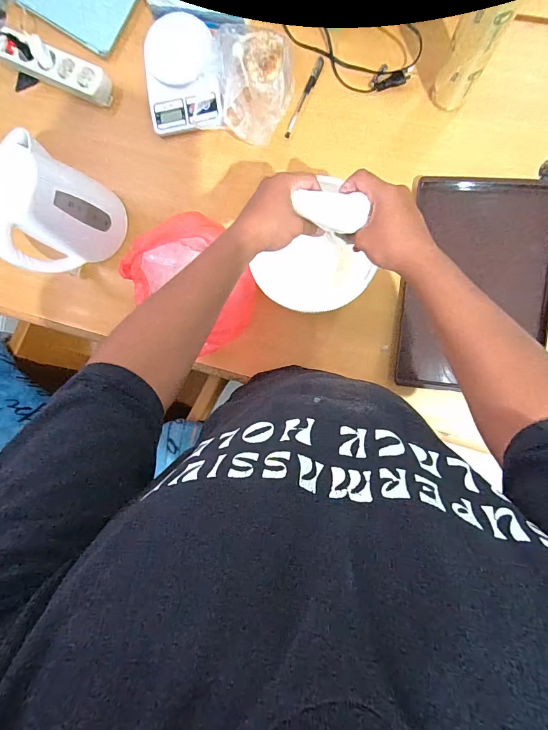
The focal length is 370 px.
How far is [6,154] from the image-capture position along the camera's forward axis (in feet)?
1.77

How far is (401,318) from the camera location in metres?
0.66

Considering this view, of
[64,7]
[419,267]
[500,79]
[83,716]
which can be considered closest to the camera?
[83,716]

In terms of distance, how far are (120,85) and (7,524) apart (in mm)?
853

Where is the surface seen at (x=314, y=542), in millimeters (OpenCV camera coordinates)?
(22, 95, 196)

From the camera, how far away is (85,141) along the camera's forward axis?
752 mm

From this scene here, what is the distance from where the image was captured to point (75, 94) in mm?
735

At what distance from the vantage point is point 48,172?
22.66 inches

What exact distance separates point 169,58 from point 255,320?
0.51m

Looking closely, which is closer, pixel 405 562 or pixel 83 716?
pixel 83 716

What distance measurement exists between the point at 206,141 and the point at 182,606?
783mm

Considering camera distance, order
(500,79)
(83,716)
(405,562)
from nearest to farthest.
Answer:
(83,716) < (405,562) < (500,79)

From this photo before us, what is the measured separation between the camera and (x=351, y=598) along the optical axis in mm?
169

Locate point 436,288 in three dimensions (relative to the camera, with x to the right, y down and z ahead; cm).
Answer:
(16.8, -7.9, 37.8)

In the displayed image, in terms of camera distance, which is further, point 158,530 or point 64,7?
point 64,7

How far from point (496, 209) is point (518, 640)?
0.70 m

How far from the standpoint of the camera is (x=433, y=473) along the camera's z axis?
0.875 feet

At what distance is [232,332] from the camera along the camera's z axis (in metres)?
0.61

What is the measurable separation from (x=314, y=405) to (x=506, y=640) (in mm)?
199

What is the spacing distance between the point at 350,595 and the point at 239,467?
0.336 ft

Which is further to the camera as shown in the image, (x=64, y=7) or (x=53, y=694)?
(x=64, y=7)

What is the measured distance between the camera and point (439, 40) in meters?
0.66

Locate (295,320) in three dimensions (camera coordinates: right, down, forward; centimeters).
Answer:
(4.2, -8.9, 72.5)
